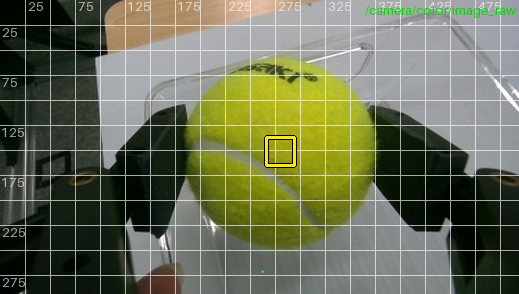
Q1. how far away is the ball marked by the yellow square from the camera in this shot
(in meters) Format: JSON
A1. {"result_m": 0.076}

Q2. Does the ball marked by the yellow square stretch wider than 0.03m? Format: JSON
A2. {"result": true}

